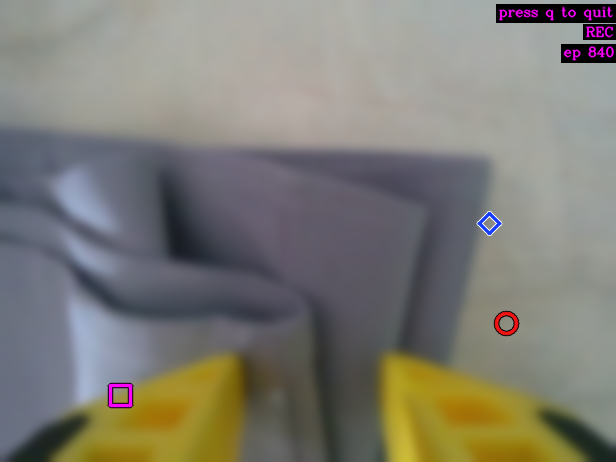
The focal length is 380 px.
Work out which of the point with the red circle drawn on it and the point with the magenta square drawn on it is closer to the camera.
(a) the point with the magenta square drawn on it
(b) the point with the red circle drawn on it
(a) the point with the magenta square drawn on it
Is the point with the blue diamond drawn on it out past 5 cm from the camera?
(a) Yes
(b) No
(a) Yes
